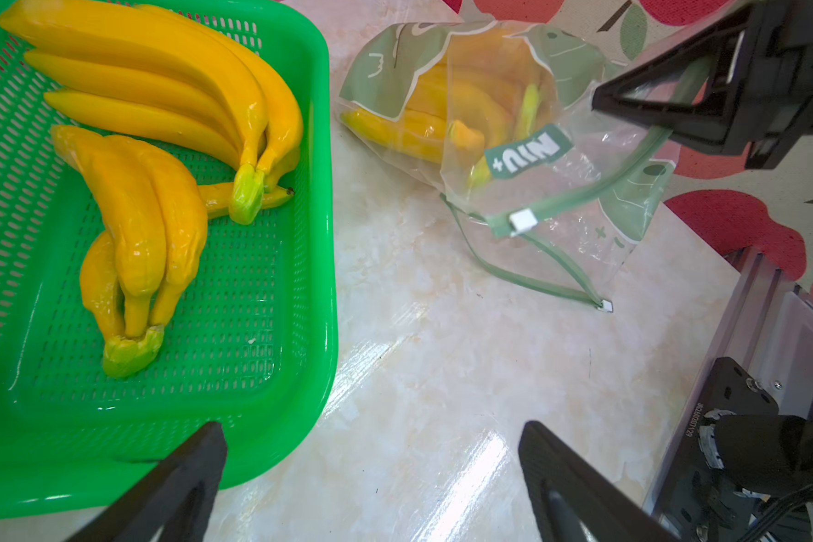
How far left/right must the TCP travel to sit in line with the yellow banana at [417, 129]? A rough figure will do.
Roughly 4 centimetres to the right.
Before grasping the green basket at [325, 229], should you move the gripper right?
no
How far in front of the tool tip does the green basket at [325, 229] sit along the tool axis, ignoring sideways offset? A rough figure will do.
14 centimetres in the pointing direction.
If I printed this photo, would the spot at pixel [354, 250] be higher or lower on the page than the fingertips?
The spot at pixel [354, 250] is higher in the photo.
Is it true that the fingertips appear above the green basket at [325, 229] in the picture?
No.
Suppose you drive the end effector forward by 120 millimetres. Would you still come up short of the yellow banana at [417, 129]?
yes
